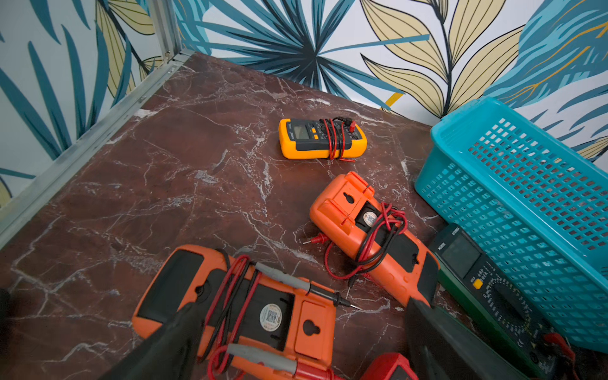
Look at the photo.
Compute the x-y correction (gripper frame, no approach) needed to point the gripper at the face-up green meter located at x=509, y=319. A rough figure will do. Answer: 25 cm right / 16 cm down
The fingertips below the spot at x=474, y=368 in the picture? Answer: no
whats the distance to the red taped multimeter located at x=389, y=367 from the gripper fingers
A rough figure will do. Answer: 15 cm
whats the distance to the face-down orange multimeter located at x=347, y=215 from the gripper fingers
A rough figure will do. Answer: 16 cm
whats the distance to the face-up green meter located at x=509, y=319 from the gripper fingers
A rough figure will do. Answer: 31 cm
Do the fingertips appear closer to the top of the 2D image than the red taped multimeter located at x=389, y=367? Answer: yes
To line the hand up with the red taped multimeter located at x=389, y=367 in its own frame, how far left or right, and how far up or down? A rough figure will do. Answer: 7 cm right / 12 cm down
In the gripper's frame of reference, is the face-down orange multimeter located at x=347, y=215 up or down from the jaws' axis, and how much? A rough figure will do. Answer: 5 cm down
